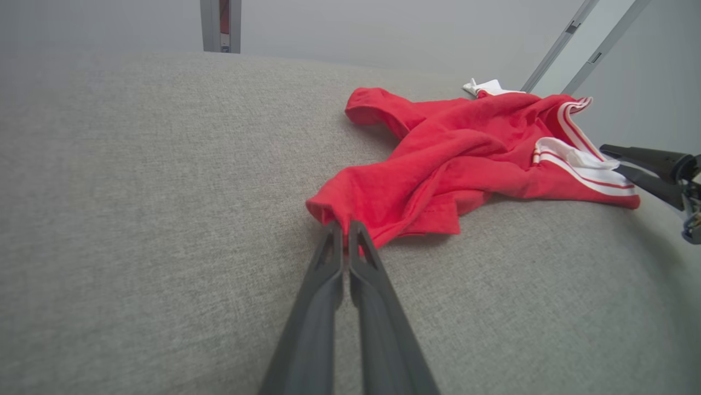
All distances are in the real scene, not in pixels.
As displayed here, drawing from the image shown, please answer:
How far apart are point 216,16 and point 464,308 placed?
600 millimetres

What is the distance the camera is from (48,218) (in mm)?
105

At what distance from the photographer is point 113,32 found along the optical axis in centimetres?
41.8

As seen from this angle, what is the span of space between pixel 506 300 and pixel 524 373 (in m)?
0.037

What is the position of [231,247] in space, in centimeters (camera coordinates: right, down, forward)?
(-5.3, 1.7, 12.0)

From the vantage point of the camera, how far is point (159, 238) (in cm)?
11.4

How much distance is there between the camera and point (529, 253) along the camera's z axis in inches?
7.08

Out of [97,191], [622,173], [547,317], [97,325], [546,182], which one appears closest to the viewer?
[97,325]

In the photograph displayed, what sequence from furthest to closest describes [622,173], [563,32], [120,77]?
[563,32], [622,173], [120,77]

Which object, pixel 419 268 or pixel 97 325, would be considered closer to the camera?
pixel 97 325

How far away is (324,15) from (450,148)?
535 mm

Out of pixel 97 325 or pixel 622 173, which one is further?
pixel 622 173

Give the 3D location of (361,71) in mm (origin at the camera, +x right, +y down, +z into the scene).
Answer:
(15, -176, 343)

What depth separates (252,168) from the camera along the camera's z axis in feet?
0.511

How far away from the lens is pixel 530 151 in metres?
0.252

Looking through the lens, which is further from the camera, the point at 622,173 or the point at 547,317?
the point at 622,173

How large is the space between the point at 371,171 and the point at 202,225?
0.082 meters

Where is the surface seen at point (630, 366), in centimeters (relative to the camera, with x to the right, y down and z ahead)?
(17.1, 9.6, 15.3)

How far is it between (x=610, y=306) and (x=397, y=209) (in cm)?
17.3

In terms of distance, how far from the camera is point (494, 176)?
6.98 inches

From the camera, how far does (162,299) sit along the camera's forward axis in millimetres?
99

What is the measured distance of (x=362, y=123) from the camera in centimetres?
21.7

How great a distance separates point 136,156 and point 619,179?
0.412m
